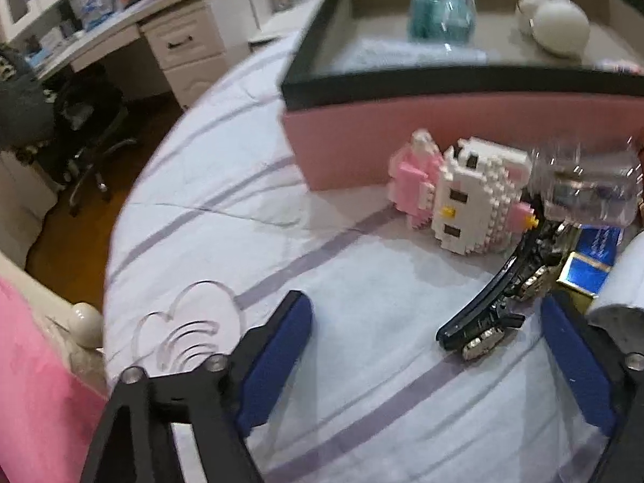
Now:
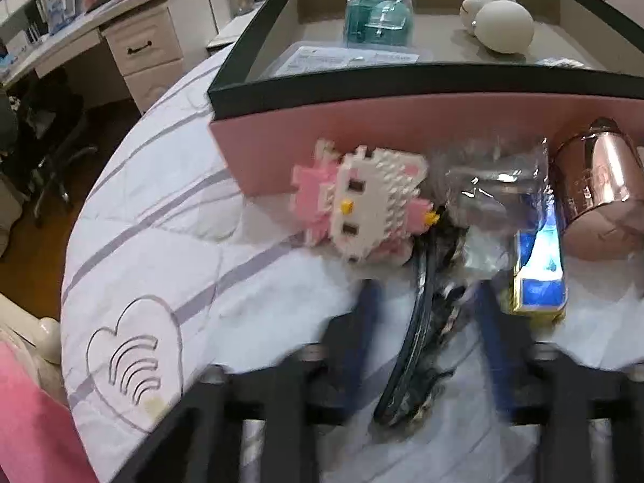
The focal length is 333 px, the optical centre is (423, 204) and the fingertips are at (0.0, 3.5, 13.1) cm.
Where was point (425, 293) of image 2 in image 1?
[500, 281]
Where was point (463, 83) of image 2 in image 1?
[540, 84]
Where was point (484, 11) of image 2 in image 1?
[542, 12]
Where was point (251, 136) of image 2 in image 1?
[322, 128]
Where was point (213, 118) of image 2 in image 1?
[283, 110]
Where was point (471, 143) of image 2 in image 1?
[558, 143]
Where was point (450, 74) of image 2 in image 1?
[532, 73]
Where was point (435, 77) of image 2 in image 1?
[514, 77]
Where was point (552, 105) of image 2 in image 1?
[622, 108]
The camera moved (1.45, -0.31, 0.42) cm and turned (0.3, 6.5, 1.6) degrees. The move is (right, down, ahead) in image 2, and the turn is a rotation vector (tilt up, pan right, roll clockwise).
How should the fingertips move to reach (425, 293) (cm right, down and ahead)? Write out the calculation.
Same point in image 1: (500, 281)
Lens distortion: too large to triangulate
Depth by eye ≈ 11.2 cm
Right of the camera = (x - centre x) * depth / focal length = (425 - 423) * 11.2 / 333 = 0.1 cm
Down from the camera = (y - centre y) * depth / focal length = (293 - 204) * 11.2 / 333 = 3.0 cm
Offset = (right, down, depth) - fingertips = (0.1, 3.0, 11.2) - (0.0, 3.5, 13.1) = (0.1, -0.5, -1.9) cm
Would closing now pinch that exact spot? yes
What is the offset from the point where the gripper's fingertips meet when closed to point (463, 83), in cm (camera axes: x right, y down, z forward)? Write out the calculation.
Same point in image 1: (540, 84)
Lens distortion: too large to triangulate
Depth by eye ≈ 12.4 cm
Right of the camera ≈ 1.6 cm
Down from the camera ≈ -4.8 cm
Offset = (right, down, depth) - fingertips = (1.6, -4.8, 12.4) - (0.0, 3.5, 13.1) = (1.6, -8.3, -0.7) cm
Would closing now pinch that exact spot? no
